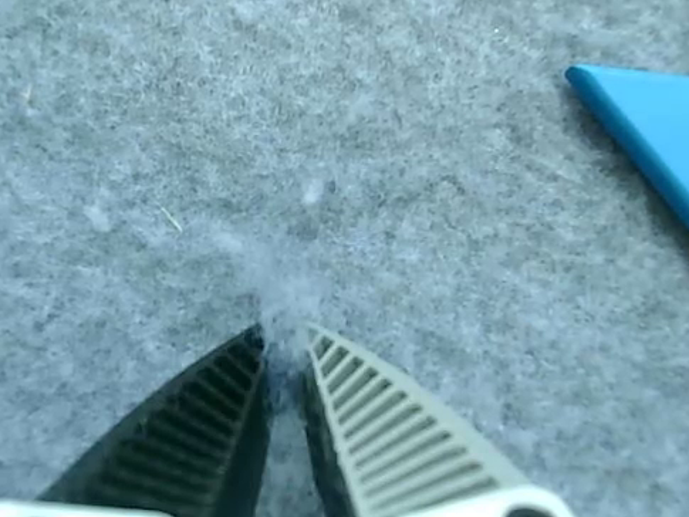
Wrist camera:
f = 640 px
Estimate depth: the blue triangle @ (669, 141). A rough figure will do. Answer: approximately 12 cm
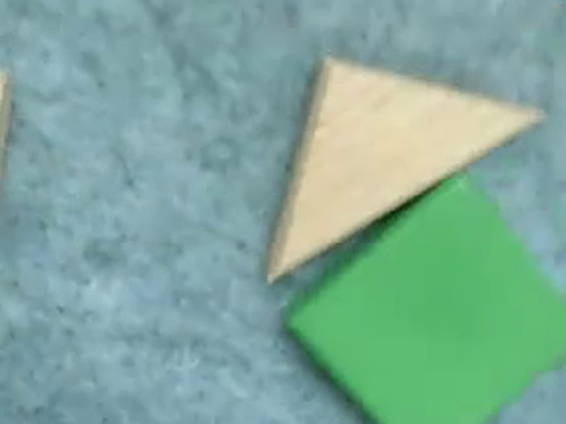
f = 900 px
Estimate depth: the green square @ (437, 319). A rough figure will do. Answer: approximately 14 cm
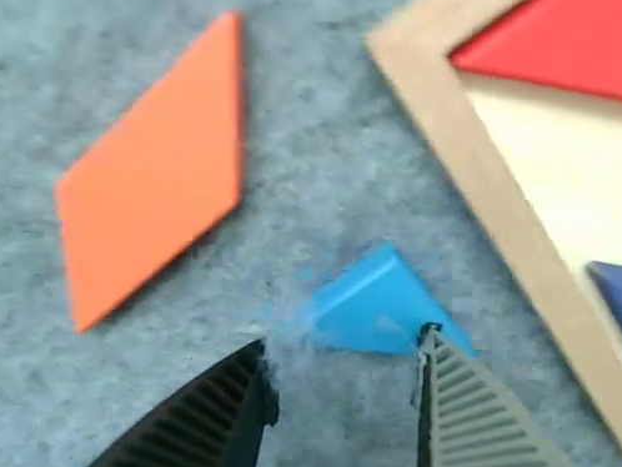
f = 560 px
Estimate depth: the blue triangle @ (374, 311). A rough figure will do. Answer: approximately 12 cm
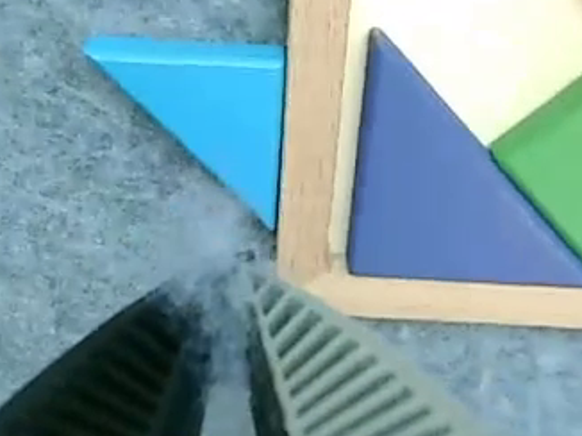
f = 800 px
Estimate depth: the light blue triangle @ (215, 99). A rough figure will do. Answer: approximately 14 cm
